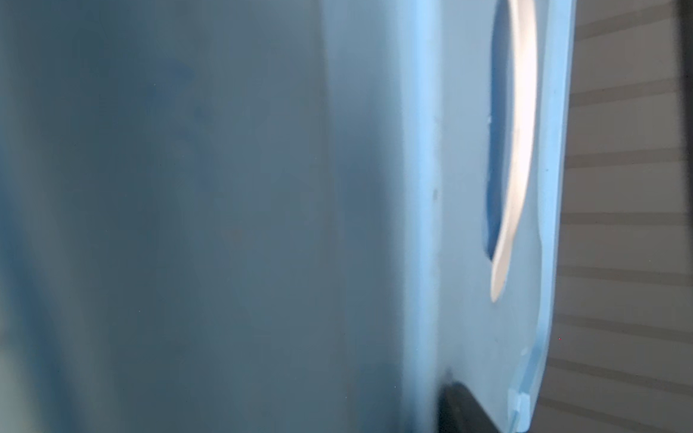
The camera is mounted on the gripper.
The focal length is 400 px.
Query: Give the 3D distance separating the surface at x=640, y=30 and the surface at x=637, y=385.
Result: 33.8 cm
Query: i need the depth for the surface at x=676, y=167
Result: 35.0 cm
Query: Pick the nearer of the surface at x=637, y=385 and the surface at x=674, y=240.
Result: the surface at x=674, y=240
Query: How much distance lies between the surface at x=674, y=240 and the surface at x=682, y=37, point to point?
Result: 16.8 cm
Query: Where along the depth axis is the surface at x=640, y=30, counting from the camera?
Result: 32.8 cm
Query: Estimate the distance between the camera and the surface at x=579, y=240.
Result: 42.1 cm
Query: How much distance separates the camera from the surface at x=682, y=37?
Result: 31.5 cm
